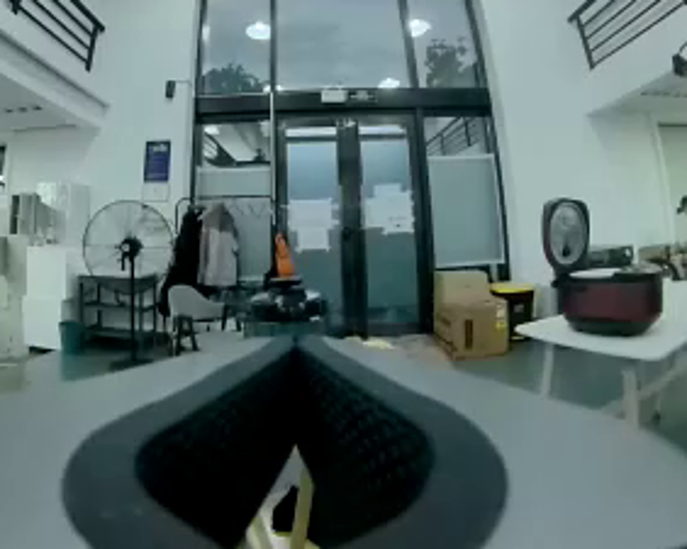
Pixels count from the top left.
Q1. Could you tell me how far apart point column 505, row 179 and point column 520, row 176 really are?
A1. 0.21 meters

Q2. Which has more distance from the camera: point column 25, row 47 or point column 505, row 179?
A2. point column 505, row 179

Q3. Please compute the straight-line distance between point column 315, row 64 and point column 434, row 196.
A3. 2.09 meters

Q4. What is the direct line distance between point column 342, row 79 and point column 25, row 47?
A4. 3.29 meters

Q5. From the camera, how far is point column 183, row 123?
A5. 3.43 meters

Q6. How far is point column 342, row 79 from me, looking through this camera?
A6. 3.83 meters

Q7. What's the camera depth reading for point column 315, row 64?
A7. 3.79 meters

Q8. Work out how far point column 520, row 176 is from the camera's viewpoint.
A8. 3.77 meters

